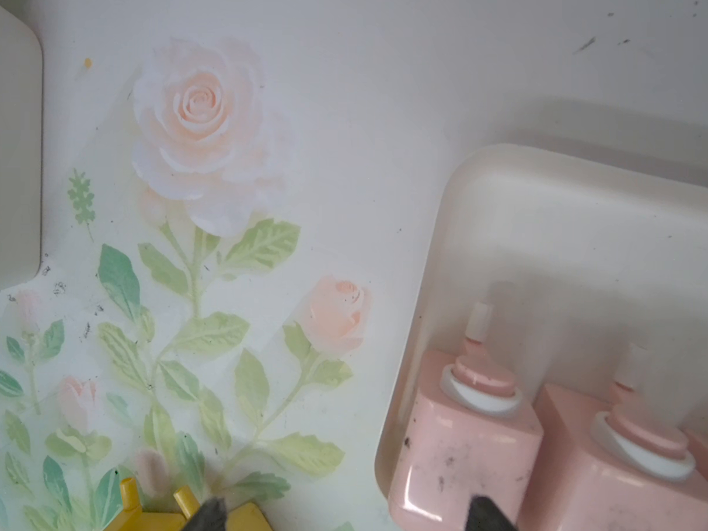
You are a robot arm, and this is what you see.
**Question:** Checking: how far is point 365,104 from my camera right now? No need to be exact.
**Answer:** 235 mm

**Question:** Estimate the depth separation of point 47,256 relative to point 660,301. No need to be exact.
**Answer:** 83 mm

**Question:** Tell me the distance from the viewpoint to point 126,65. No need to be exact.
**Answer:** 264 mm

**Question:** Where along the depth axis is point 330,46, counting from the camera? No need to be exact.
**Answer:** 236 mm

**Question:** Depth estimate for point 243,356, please. No need to be exact.
**Answer:** 267 mm

**Question:** For this image, determine the depth of point 241,273. No need to be exact.
**Answer:** 261 mm

**Question:** Calculate the distance from point 365,104 to point 330,46. No need to be exact.
**Answer:** 37 mm

